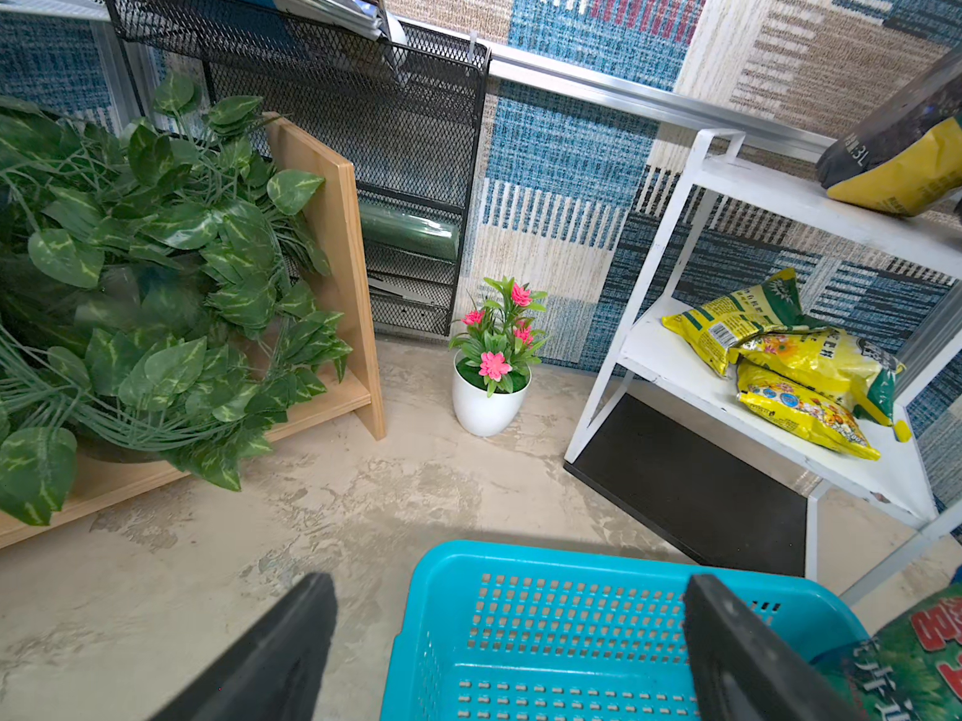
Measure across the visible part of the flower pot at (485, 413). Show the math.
Real span ≈ 8.4 cm
Edges: (452, 388), (515, 415)
Span in pixels = √((515 - 452)² + (415 - 388)²) = 69 px
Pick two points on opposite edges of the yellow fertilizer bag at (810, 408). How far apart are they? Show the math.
Real span ≈ 4.1 cm
Edges: (797, 435), (818, 393)
Span in pixels = √((818 - 797)² + (435 - 393)²) = 47 px
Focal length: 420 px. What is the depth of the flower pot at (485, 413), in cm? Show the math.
Distance = focal length × real span / span in pixels = 420 × 8.4 / 69 = 51.1 cm
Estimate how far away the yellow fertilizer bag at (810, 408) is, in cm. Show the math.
Distance = focal length × real span / span in pixels = 420 × 4.1 / 47 = 36.6 cm
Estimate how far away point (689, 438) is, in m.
0.62
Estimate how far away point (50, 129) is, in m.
0.30
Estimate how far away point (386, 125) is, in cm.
53.5
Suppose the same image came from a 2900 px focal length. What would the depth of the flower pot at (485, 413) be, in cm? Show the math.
Distance = focal length × real span / span in pixels = 2900 × 8.4 / 69 = 353.0 cm
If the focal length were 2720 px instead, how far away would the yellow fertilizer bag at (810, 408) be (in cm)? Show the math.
Distance = focal length × real span / span in pixels = 2720 × 4.1 / 47 = 237.3 cm
